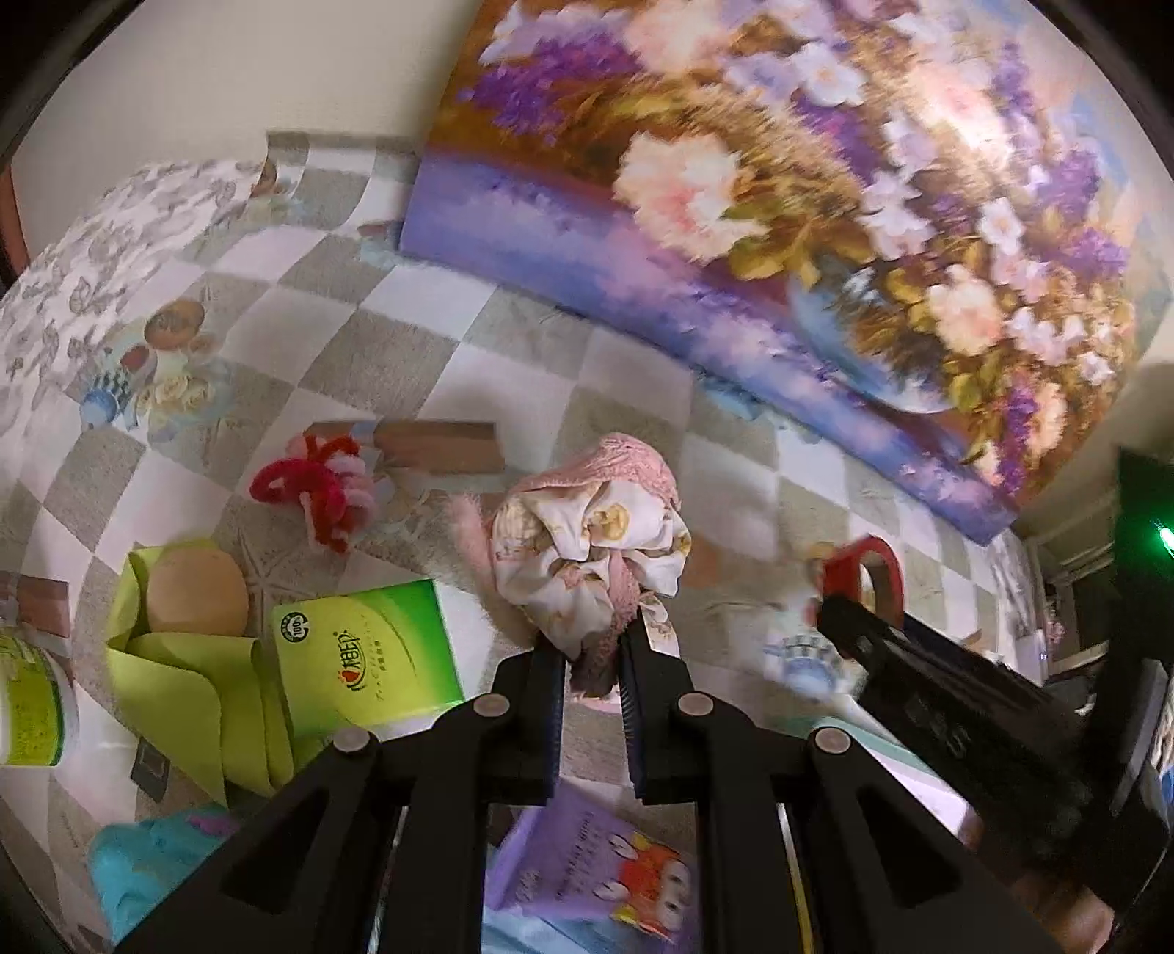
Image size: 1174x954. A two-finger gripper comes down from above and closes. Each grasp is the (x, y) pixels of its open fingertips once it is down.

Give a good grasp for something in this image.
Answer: [[260, 445], [401, 550]]

